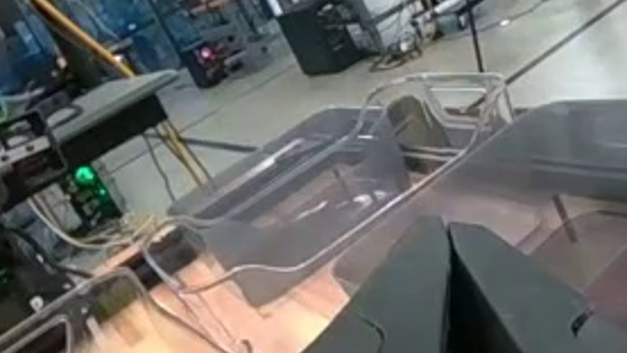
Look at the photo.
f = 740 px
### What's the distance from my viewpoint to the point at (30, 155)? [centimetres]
60.8 cm, roughly.

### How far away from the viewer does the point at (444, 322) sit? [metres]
Maybe 0.076 m.

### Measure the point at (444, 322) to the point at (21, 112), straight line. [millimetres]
They're about 594 mm apart.

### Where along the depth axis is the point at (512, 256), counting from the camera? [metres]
The camera is 0.089 m from the point at (512, 256).

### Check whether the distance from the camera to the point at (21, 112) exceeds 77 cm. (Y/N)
N

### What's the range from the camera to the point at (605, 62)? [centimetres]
Around 300.2 cm.

